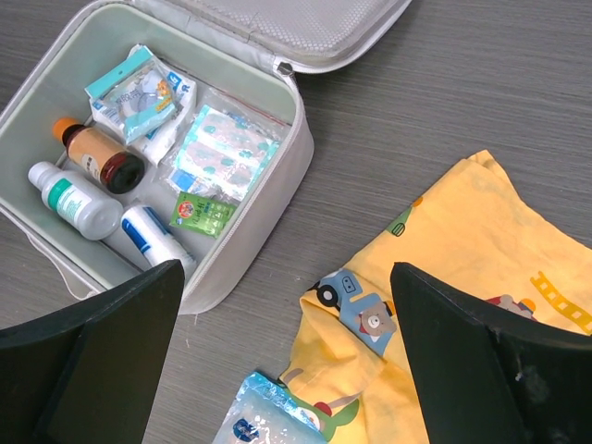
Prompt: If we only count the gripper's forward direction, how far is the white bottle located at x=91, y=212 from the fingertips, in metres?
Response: 0.143 m

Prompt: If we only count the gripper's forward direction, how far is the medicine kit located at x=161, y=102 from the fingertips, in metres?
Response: 0.244 m

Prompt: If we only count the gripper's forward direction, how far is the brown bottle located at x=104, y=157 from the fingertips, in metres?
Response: 0.190 m

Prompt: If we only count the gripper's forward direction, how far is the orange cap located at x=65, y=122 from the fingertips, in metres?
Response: 0.240 m

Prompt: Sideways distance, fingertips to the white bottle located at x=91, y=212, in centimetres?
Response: left by 18.4 cm

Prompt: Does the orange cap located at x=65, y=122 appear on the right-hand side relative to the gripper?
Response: no

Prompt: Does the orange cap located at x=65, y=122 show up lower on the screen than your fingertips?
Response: no

